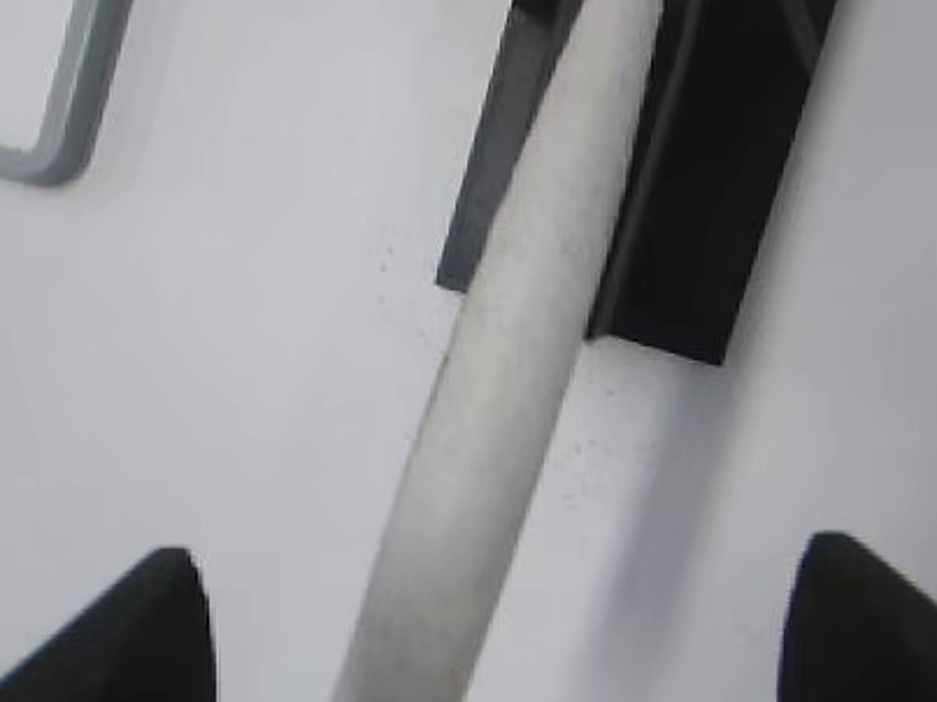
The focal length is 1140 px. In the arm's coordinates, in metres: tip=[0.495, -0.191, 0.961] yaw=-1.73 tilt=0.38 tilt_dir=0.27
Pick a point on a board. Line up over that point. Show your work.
Board: at (17, 47)
Spot straight below the gripper: (601, 433)
Error right in the picture ≈ -0.156 m
Error up in the picture ≈ 0.104 m
Picture right, in the arm's axes = (cos(yaw), sin(yaw)) = (cos(-1.73), sin(-1.73)) = (-0.159, -0.987)
Picture up, in the arm's axes = (-sin(yaw), cos(yaw)) = (0.987, -0.159)
Move = error right * picture right + error up * picture up = -0.156 * (-0.159, -0.987) + 0.104 * (0.987, -0.159) = (0.127, 0.137) m
Target = tip + move = (0.495, -0.191) + (0.127, 0.137) = (0.622, -0.054) m
Distance to move = sqrt(0.127^2 + 0.137^2) = 0.187 m
Lined up to begin with (within 0.02 m)? 0.187 >= 0.02, so no
